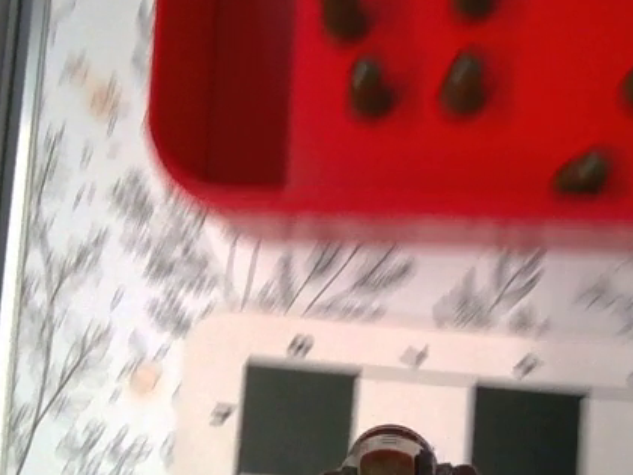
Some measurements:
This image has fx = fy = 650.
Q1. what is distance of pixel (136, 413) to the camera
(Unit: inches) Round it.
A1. Roughly 9 in from the viewpoint.

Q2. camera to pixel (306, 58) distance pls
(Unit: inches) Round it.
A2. Somewhere near 9 in.

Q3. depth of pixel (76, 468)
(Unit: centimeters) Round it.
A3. The depth is 22 cm.

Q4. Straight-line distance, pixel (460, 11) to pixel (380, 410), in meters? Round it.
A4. They're about 0.14 m apart.

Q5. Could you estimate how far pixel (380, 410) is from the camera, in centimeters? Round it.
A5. 21 cm from the camera.

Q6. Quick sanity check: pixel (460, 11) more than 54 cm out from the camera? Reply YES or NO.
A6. NO

